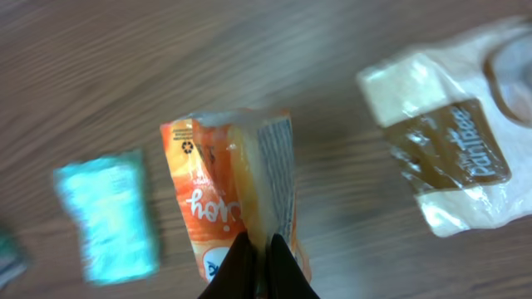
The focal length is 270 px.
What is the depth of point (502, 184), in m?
0.20
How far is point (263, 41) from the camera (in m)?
0.23
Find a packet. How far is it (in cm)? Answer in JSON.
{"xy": [460, 144], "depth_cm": 20.2}
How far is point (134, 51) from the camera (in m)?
0.25
